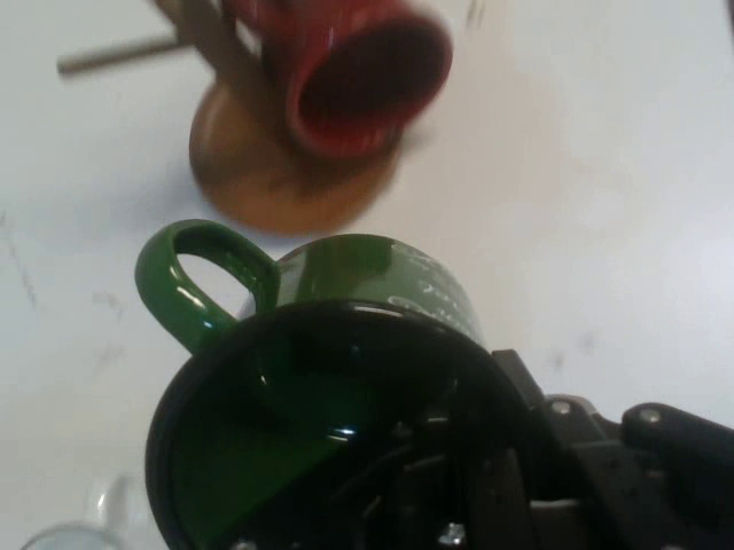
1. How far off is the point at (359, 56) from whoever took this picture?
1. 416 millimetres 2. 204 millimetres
1
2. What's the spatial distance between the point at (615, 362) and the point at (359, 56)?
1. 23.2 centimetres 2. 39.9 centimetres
1
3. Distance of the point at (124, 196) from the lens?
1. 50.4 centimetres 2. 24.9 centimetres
1
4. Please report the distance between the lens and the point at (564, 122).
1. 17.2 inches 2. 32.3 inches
1
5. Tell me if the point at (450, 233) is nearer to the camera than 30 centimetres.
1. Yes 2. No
2
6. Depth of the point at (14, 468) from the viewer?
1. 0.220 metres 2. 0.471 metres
2
